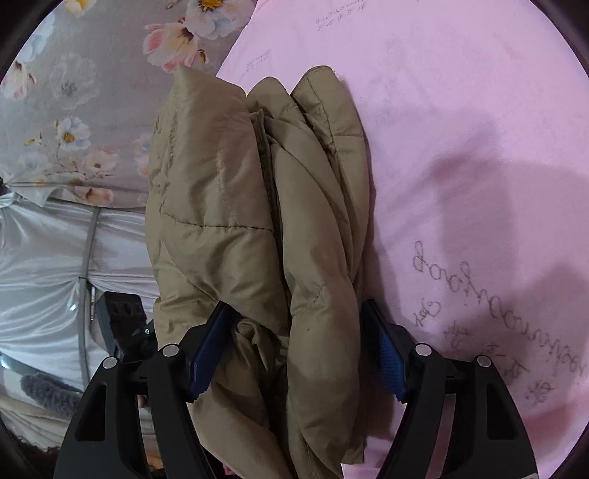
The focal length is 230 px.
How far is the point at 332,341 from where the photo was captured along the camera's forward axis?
0.277 feet

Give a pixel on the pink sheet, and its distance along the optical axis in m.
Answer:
(460,129), 0.073 m

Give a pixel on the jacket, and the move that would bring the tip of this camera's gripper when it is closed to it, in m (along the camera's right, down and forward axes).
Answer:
(228, 206), offset (-0.030, -0.054, -0.032)

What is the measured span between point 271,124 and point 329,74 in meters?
0.06

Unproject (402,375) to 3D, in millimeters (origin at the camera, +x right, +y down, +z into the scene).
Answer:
(38, 46, 66)

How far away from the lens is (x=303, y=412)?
0.08 metres

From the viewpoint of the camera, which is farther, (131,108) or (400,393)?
(131,108)

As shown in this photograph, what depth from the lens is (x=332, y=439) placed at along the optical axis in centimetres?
7.9

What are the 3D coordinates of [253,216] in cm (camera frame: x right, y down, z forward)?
(-1.9, -1.4, 10.1)

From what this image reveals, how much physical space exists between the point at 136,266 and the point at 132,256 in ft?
0.16

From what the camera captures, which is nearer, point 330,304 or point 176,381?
point 176,381

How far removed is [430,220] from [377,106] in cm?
7.9

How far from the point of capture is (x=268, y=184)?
11.4cm

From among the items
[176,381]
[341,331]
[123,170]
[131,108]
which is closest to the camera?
[176,381]

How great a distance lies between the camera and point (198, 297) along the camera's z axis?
11.6cm

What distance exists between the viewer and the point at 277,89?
131mm

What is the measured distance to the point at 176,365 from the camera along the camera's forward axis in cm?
6.7

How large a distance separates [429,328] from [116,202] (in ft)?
3.76

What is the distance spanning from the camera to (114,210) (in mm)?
785
